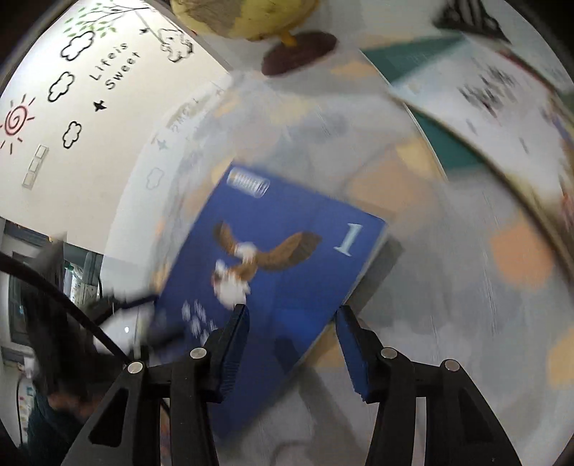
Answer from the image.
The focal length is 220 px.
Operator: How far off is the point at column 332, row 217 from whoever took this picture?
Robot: 5.7 inches
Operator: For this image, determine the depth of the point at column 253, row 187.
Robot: 7.4 inches
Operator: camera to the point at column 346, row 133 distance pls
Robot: 6.4 inches
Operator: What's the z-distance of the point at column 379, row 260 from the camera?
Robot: 5.0 inches
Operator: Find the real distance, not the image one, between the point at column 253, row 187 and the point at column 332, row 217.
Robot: 3.2 inches
